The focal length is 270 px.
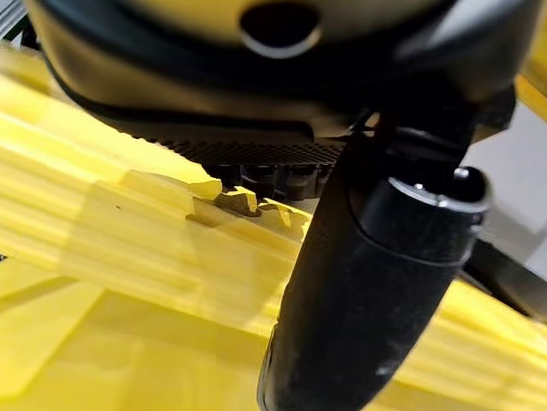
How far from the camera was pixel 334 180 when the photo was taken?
0.239 feet

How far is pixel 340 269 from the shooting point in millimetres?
70

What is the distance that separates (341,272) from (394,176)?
0.028 metres

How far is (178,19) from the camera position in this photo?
47 millimetres

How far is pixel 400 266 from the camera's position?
6.4 centimetres

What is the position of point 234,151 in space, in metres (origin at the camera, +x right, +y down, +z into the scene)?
(-0.011, -0.016, 0.080)

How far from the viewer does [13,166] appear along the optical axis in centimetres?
10.4

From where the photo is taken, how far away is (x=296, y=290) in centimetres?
8.4

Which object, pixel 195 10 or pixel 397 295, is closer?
pixel 195 10

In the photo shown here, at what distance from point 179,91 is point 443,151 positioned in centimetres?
6.0

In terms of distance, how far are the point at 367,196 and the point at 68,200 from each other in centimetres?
11.0

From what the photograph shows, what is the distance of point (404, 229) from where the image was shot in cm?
6.1

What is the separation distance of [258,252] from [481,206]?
73 mm

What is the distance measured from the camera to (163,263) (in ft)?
0.355

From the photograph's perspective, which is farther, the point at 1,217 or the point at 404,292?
the point at 1,217

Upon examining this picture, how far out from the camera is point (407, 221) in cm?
6.1

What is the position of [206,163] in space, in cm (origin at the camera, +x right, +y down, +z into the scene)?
(-2.3, -1.4, 9.4)

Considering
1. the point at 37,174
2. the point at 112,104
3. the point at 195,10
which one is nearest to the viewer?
the point at 195,10

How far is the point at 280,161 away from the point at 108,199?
0.068 m

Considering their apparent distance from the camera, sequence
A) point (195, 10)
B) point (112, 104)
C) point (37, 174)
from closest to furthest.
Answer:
point (195, 10), point (112, 104), point (37, 174)

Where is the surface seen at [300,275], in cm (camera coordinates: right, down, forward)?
(0.8, 2.2, 8.2)
